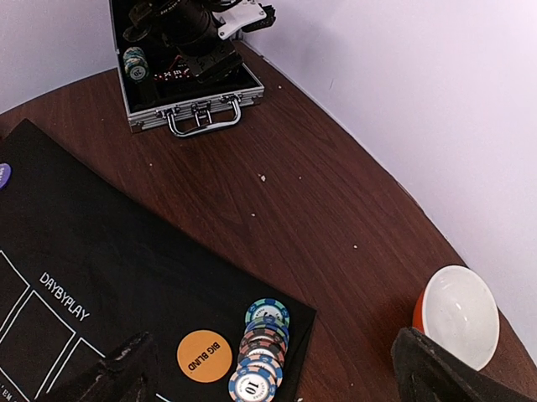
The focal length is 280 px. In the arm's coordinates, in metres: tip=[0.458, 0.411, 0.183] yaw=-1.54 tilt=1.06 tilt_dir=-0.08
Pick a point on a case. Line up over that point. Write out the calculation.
Case: at (153, 104)
Going straight down, the gripper lands at: (243, 368)
Offset right in the image ≈ -0.137 m
Offset up in the image ≈ 0.298 m
Image right, in the arm's axes = (cos(yaw), sin(yaw)) = (cos(-1.54), sin(-1.54)) = (0.031, -1.000)
Image up, in the arm's axes = (-sin(yaw), cos(yaw)) = (1.000, 0.031)
Move = offset right × image right + offset up × image up = -0.137 × (0.031, -1.000) + 0.298 × (1.000, 0.031) = (0.294, 0.146) m
New position = tip + move = (0.458, 0.411) + (0.294, 0.146) = (0.752, 0.557) m
Length of the move = √(0.294² + 0.146²) = 0.328 m
Lined up before moving (within 0.02 m)? 0.328 ≥ 0.02, so no
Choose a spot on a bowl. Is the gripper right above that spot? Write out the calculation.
Bowl: at (456, 311)
Going straight down, the gripper lands at: (243, 368)
Offset right in the image ≈ 0.237 m
Offset up in the image ≈ 0.039 m
Image right, in the arm's axes = (cos(yaw), sin(yaw)) = (cos(-1.54), sin(-1.54)) = (0.031, -1.000)
Image up, in the arm's axes = (-sin(yaw), cos(yaw)) = (1.000, 0.031)
Move = offset right × image right + offset up × image up = 0.237 × (0.031, -1.000) + 0.039 × (1.000, 0.031) = (0.046, -0.236) m
New position = tip + move = (0.458, 0.411) + (0.046, -0.236) = (0.504, 0.175) m
Length of the move = √(0.046² + (-0.236)²) = 0.240 m
Lined up (within 0.02 m)? 0.240 ≥ 0.02, so no
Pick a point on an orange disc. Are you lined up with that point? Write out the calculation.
Orange disc: at (204, 352)
Going straight down, the gripper lands at: (243, 368)
Offset right in the image ≈ -0.035 m
Offset up in the image ≈ 0.014 m
Image right, in the arm's axes = (cos(yaw), sin(yaw)) = (cos(-1.54), sin(-1.54)) = (0.031, -1.000)
Image up, in the arm's axes = (-sin(yaw), cos(yaw)) = (1.000, 0.031)
Move = offset right × image right + offset up × image up = -0.035 × (0.031, -1.000) + 0.014 × (1.000, 0.031) = (0.013, 0.035) m
New position = tip + move = (0.458, 0.411) + (0.013, 0.035) = (0.471, 0.446) m
Length of the move = √(0.013² + 0.035²) = 0.037 m
Lined up (within 0.02 m)? 0.037 ≥ 0.02, so no
